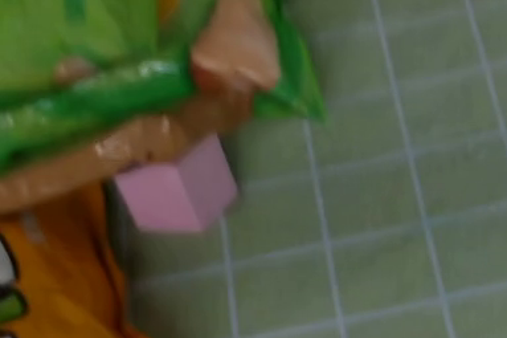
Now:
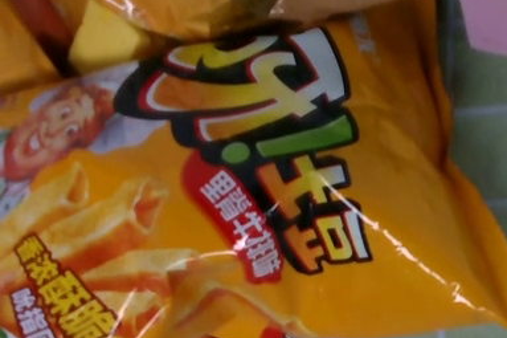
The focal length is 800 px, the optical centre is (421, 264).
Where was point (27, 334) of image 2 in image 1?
out of view
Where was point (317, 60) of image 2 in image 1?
out of view
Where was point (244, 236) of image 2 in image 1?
out of view
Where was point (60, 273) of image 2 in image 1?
out of view
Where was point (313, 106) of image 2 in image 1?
out of view
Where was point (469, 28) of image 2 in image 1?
[134, 213]
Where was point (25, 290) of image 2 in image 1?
out of view
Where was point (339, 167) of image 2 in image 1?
out of view
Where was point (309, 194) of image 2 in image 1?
out of view
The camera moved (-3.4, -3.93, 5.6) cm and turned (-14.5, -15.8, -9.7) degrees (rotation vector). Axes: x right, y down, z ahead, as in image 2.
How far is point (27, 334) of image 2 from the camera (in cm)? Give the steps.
Match in image 1: out of view, so can't triangulate
Estimated depth: about 27.6 cm
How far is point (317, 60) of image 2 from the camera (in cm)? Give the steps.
Match in image 1: out of view, so can't triangulate
Estimated depth: about 29.2 cm
